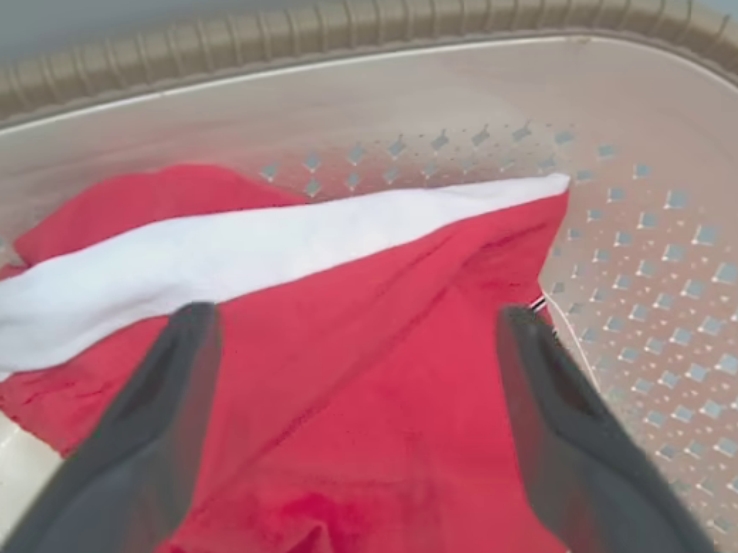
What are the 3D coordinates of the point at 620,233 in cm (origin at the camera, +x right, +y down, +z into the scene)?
(6.7, -1.1, 18.5)

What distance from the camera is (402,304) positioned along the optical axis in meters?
0.16

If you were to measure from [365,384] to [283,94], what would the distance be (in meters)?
0.07

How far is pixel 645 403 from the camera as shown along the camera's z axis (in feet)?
0.68

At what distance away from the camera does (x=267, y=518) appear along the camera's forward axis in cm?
15.7

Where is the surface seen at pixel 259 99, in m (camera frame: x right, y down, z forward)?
(-0.024, -0.037, 0.143)

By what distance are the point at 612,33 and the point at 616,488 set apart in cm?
10.4

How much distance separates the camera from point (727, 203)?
152mm

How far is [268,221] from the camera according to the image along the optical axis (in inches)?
5.74

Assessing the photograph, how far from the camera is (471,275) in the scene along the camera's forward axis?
168 mm

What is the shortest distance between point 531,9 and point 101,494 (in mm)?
116

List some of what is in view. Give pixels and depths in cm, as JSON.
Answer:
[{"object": "red cloth", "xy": [345, 421], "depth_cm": 16.3}]

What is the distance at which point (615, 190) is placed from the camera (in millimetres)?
175

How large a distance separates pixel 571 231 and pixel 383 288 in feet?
0.24

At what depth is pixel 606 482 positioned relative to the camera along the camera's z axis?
70 mm
